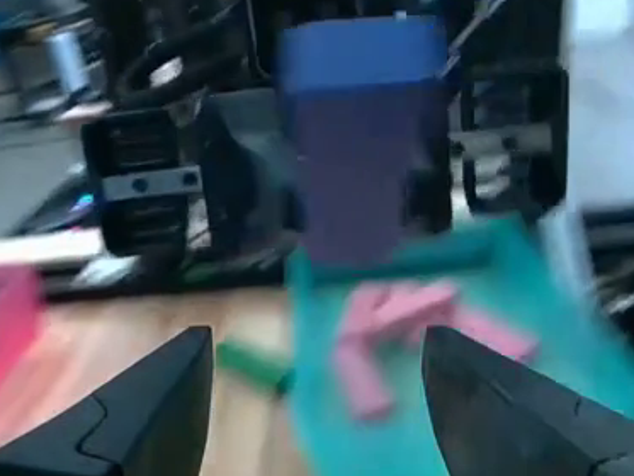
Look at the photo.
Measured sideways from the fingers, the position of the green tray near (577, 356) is 206 mm to the right.
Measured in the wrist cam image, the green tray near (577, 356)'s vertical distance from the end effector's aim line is 144 mm down.
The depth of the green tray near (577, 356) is 393 mm.
